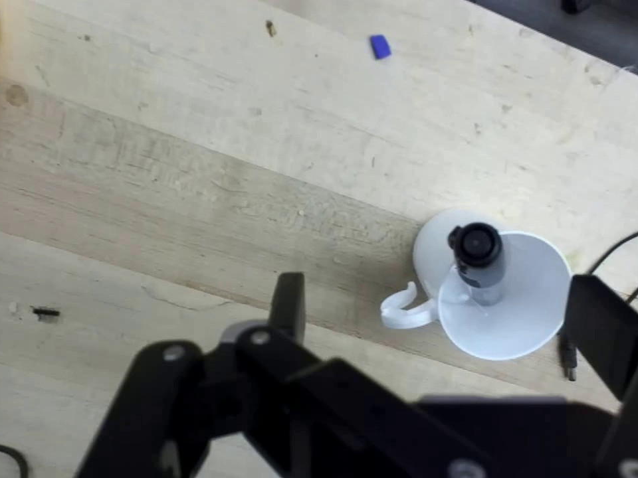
- i need the depth for the spot at pixel (567, 381)
(in m) Answer in JSON.
- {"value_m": 0.363}
- How far away does the spot at pixel (578, 90) sit from the point where this was shot? (in m) Answer in JSON.
- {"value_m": 0.304}
- For this image, determine the depth of the spot at pixel (473, 125). (in m) Answer in JSON.
- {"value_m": 0.308}
